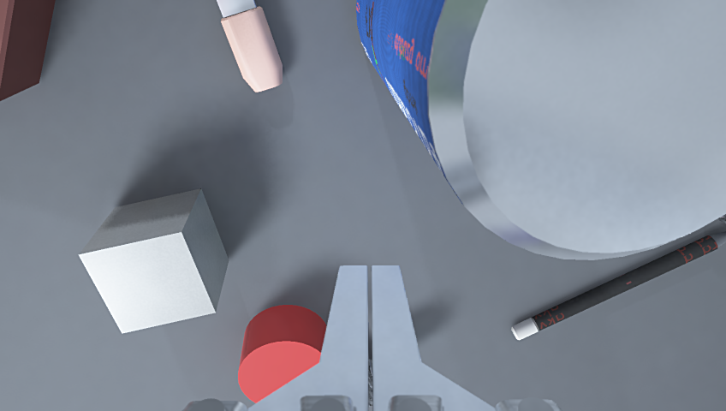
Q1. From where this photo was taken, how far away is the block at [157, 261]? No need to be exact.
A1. roughly 17 cm

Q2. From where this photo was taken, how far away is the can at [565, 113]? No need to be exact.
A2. roughly 7 cm

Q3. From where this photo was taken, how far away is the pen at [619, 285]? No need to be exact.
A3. roughly 24 cm

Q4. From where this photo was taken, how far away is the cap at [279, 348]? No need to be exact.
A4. roughly 21 cm

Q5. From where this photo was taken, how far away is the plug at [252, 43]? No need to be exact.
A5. roughly 17 cm

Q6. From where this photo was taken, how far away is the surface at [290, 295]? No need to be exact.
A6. roughly 23 cm

